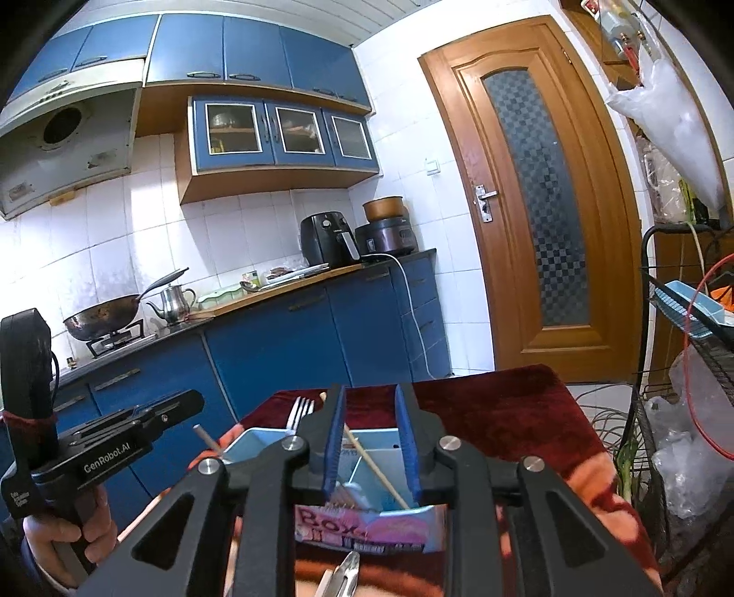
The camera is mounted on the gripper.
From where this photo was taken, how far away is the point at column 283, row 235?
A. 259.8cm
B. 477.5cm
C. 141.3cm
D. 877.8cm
C. 141.3cm
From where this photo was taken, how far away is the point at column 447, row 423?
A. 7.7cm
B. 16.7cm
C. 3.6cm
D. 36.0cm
D. 36.0cm
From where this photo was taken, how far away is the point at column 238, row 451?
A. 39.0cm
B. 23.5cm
B. 23.5cm
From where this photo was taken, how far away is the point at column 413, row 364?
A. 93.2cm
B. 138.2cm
B. 138.2cm
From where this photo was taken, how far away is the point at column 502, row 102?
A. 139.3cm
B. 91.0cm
B. 91.0cm
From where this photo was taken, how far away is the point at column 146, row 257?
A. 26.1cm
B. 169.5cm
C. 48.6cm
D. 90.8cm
D. 90.8cm
